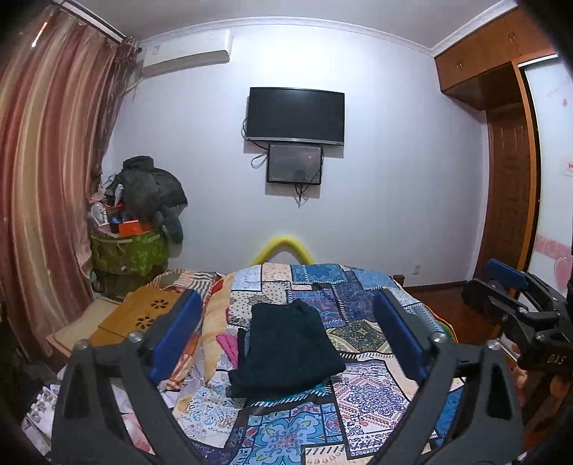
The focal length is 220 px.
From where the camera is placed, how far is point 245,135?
4.898 feet

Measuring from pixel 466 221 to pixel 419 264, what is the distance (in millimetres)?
750

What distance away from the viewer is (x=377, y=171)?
164.0 centimetres

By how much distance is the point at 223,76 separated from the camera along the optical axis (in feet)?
4.697

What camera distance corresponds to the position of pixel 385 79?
1.451 m

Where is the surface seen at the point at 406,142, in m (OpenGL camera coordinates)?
(1.024, 0.758, -1.585)

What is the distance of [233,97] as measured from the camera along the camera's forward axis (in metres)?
1.482

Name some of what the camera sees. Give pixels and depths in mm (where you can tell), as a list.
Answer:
- wardrobe (508, 172)
- patchwork bedspread (357, 393): 351 mm

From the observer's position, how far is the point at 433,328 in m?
0.569

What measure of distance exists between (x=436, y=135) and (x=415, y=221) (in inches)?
33.89

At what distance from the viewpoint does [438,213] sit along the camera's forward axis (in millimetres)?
1731

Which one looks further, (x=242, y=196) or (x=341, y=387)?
(x=242, y=196)

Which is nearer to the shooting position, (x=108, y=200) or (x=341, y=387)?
(x=341, y=387)

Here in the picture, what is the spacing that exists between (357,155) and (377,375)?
5.093 feet

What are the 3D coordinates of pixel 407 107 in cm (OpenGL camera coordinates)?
(106.0, 109.8, -151.0)

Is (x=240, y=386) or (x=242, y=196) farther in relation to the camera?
(x=242, y=196)

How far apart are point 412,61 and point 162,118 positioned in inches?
94.27

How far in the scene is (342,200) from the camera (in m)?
1.689
